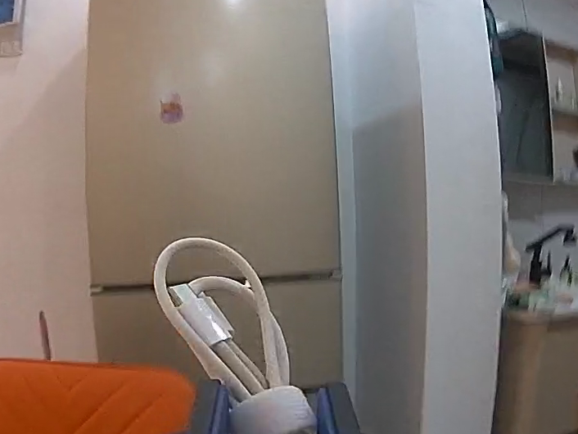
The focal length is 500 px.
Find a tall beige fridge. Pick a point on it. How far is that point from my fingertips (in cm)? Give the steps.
Where the fingertips would meet: pixel (264, 397), depth ≈ 13.1 cm
Tall beige fridge: pixel (211, 132), depth ≈ 96.3 cm
Ahead = object depth - fingertip depth = 96.3 - 13.1 = 83.2 cm
Right of the fingertips ≈ -10.6 cm
Down from the fingertips ≈ -29.8 cm
Total distance = √(ahead² + right² + down²) = √(83.2² + (-10.6)² + (-29.8)²) = 89.0 cm
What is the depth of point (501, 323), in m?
1.33
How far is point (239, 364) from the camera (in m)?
0.13
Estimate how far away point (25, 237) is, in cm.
135.9
